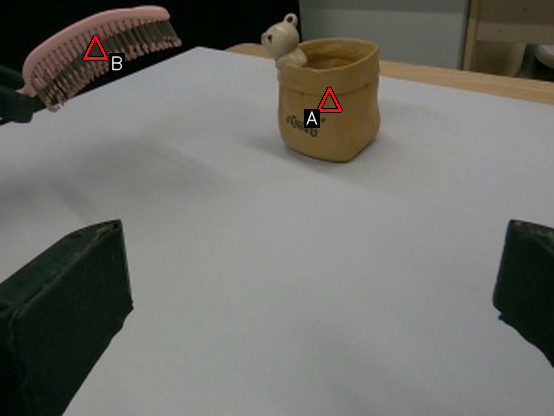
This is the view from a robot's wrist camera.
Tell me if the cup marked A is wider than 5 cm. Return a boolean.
true
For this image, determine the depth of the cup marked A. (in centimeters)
27.0 cm
